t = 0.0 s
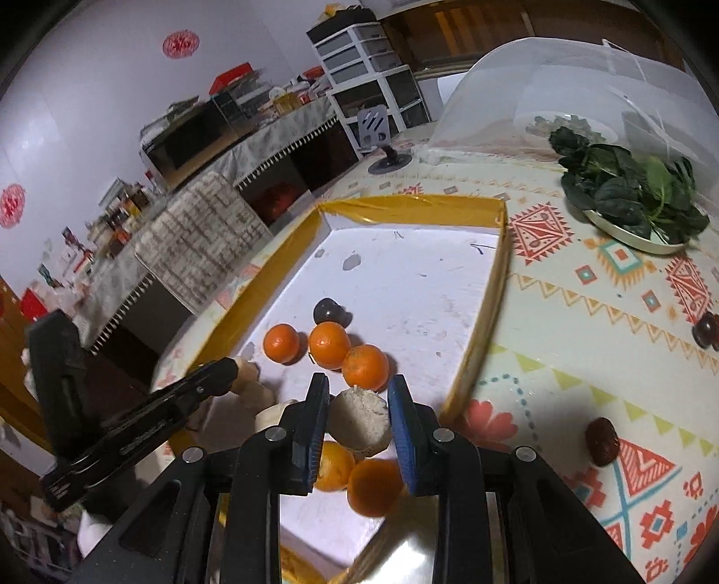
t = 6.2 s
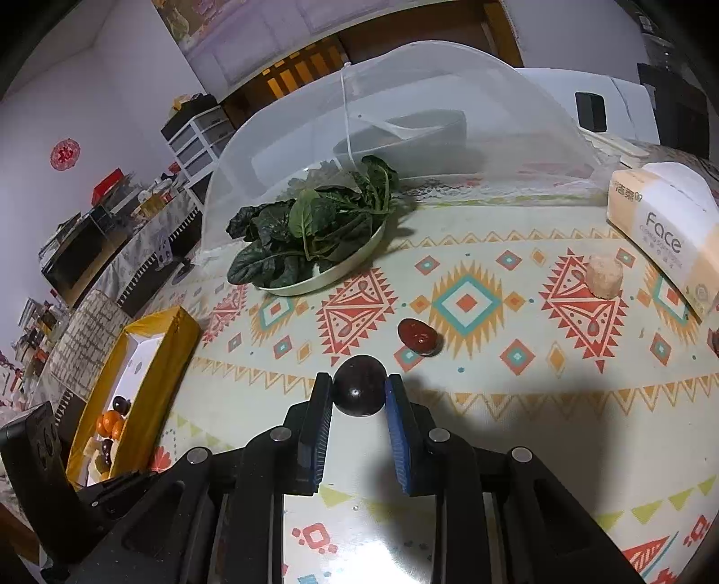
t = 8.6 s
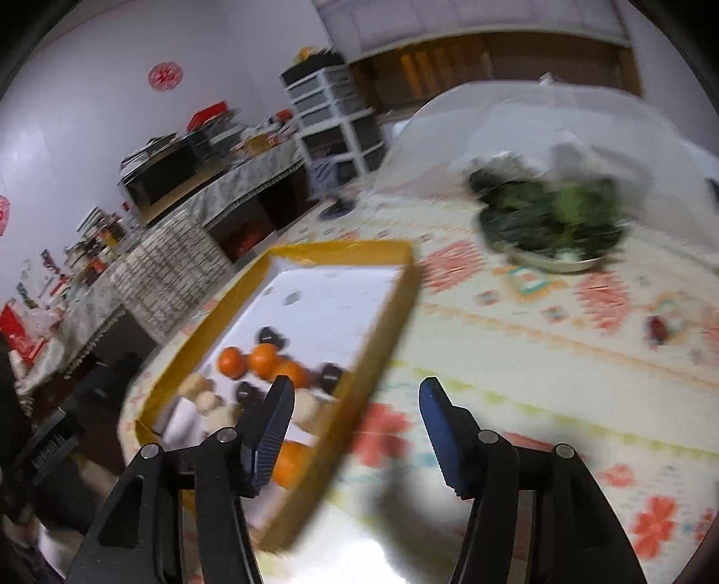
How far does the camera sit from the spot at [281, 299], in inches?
14.2 inches.
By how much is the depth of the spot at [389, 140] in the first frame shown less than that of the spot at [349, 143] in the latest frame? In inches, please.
33.5 inches.
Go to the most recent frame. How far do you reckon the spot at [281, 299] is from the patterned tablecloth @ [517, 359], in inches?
11.4 inches.
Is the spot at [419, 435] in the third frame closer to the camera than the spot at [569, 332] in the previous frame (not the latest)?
No.
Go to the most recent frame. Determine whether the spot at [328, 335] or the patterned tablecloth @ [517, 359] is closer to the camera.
The patterned tablecloth @ [517, 359].
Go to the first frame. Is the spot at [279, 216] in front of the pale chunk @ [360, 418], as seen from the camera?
No.
